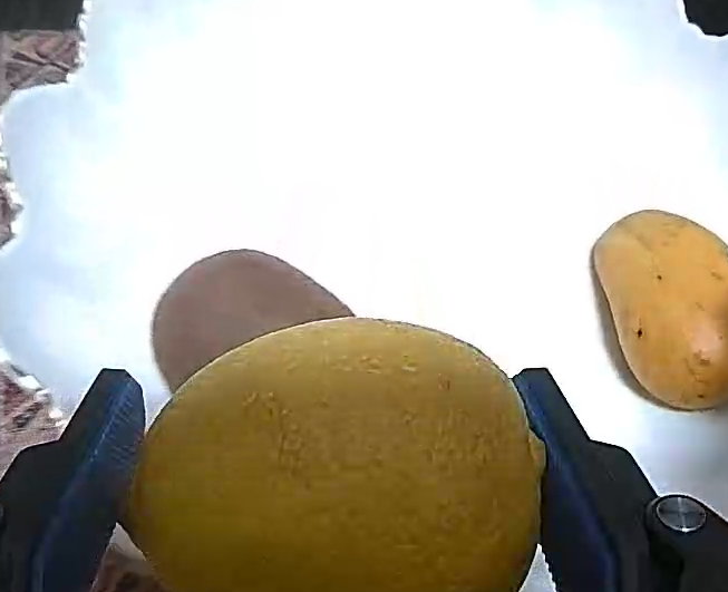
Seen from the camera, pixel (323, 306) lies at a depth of 7.2 inches.
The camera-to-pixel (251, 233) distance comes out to 9.5 inches.
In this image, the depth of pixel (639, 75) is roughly 10.2 inches.
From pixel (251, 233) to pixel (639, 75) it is 6.7 inches.
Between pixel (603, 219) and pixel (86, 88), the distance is 7.7 inches.
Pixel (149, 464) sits 3.6 inches from the camera.
